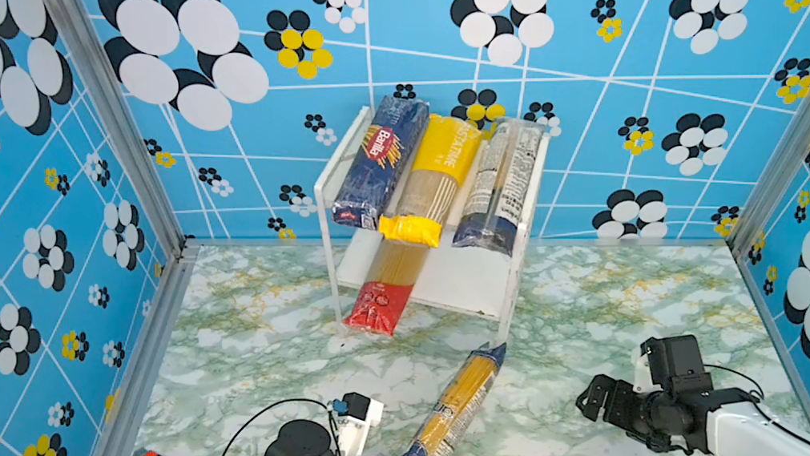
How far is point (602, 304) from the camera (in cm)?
112.3
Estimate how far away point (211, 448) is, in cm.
94.5
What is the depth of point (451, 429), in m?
0.786
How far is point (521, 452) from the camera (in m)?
0.936
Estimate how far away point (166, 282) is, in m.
1.227
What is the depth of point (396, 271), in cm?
92.4
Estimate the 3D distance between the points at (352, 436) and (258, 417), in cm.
11.6
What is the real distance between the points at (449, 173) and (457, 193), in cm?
2.9
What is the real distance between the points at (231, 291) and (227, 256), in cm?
9.4
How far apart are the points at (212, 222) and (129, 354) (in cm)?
31.3
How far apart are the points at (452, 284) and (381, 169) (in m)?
0.229
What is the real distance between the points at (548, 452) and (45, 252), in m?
0.814
